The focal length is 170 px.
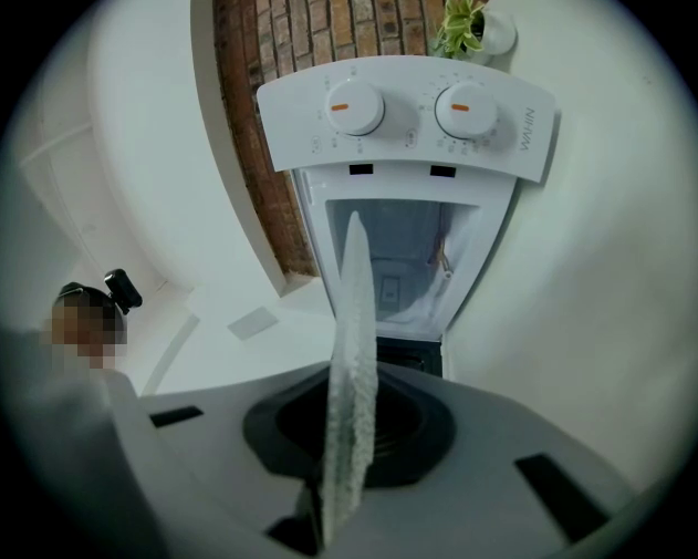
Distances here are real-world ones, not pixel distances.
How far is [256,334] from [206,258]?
1.603 ft

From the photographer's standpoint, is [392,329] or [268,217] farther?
[268,217]

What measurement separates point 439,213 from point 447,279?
0.145 metres

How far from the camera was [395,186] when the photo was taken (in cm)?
14.7

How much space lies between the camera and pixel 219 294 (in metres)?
0.875

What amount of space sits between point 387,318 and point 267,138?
0.385 metres

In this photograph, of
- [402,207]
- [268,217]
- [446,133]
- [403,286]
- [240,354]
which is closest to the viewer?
[446,133]

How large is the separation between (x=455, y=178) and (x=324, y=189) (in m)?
0.131

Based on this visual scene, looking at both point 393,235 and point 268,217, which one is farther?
point 268,217

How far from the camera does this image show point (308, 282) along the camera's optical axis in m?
0.835

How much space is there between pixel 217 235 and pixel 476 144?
2.683ft

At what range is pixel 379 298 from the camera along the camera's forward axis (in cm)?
45.1

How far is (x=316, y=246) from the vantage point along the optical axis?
0.222 meters

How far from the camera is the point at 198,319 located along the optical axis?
3.082 feet

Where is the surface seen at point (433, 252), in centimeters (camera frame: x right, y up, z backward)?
(19.3, 6.1, -35.7)

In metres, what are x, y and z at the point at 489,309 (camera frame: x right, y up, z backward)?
(0.199, -0.043, -0.194)

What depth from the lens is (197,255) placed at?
0.720 m

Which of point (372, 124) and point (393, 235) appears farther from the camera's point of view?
point (393, 235)

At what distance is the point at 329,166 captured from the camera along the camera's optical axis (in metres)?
0.145

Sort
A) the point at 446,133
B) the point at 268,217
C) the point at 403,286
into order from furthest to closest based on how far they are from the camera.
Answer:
the point at 268,217 > the point at 403,286 > the point at 446,133

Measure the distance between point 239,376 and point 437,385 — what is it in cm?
93.5

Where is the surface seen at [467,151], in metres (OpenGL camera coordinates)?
(0.085, 0.092, -0.087)

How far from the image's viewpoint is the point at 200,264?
77.1 cm
